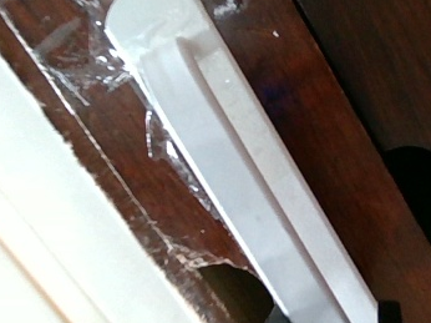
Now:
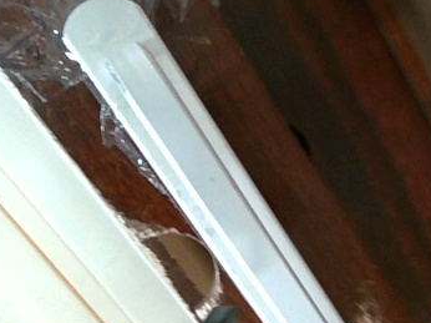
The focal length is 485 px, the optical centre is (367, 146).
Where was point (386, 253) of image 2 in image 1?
out of view
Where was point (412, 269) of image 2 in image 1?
out of view
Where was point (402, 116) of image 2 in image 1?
out of view
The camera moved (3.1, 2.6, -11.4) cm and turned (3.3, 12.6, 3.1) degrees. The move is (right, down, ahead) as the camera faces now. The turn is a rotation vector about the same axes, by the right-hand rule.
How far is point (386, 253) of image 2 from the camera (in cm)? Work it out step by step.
Match in image 1: out of view, so can't triangulate
Depth by eye ≈ 34.7 cm
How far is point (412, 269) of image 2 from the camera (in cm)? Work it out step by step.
Match in image 1: out of view, so can't triangulate
Depth by eye ≈ 35.7 cm
